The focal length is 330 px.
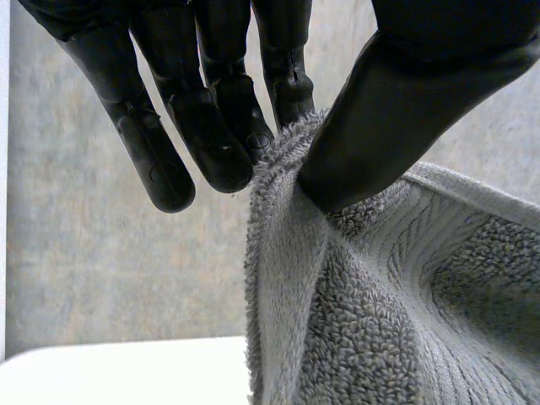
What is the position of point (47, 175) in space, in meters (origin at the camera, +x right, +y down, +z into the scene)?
(-0.350, -0.047, 0.514)

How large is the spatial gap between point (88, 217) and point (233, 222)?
0.780ft

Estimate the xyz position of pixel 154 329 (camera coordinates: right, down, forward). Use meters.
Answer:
(-0.203, 0.218, 0.577)

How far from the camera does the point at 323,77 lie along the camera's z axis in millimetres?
602

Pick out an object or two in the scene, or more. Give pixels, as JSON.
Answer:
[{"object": "towel", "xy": [371, 295]}]

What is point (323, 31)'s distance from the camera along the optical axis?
58.8 cm

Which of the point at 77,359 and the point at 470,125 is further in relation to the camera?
the point at 470,125

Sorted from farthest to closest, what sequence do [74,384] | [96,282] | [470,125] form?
[470,125] → [96,282] → [74,384]

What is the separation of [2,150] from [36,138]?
0.154 feet

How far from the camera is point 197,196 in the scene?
0.58 m

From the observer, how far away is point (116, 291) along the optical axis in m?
0.56

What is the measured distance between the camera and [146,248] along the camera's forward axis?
563 millimetres

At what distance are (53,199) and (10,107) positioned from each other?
14.8 centimetres

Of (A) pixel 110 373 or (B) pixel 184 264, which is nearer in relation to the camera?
(A) pixel 110 373

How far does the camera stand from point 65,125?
0.51m

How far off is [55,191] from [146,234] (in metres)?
0.15

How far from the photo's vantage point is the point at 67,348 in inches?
21.04

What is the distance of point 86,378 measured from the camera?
1.517 ft
